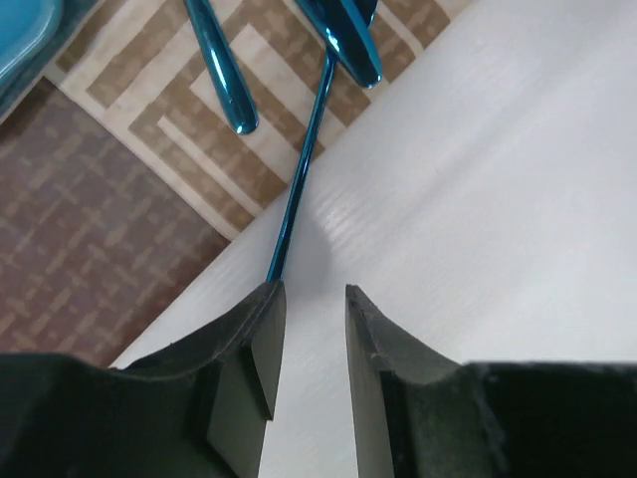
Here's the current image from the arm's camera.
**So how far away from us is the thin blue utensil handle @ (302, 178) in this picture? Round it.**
About 0.16 m

